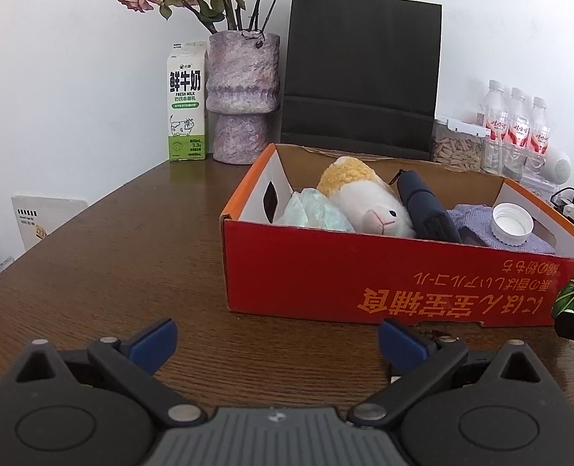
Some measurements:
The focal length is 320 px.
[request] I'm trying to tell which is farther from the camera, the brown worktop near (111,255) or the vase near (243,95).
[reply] The vase.
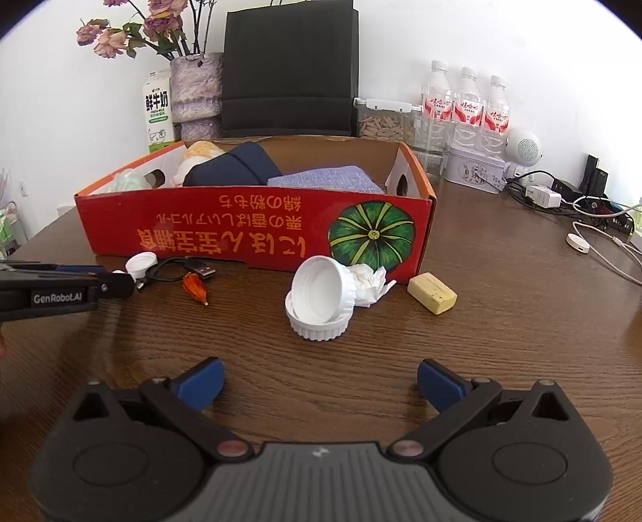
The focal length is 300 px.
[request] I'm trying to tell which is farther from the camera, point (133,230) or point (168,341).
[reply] Point (133,230).
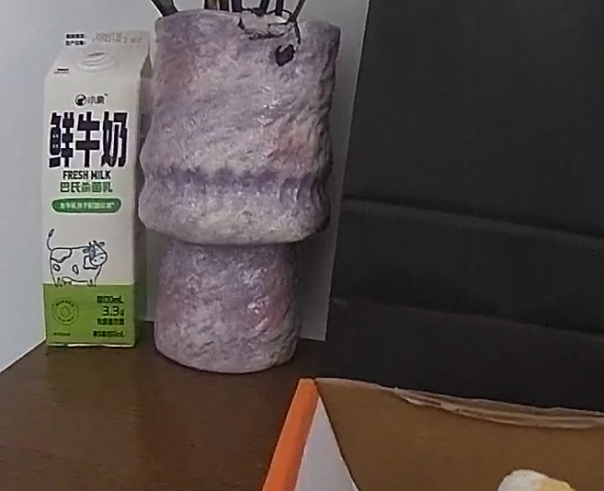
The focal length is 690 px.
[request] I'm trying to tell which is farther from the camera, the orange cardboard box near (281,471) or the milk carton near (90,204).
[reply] The milk carton.
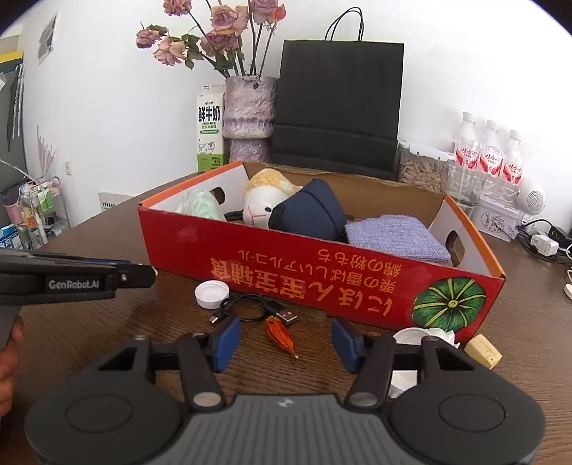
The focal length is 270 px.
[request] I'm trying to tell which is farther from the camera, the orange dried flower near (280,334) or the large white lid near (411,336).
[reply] The orange dried flower.
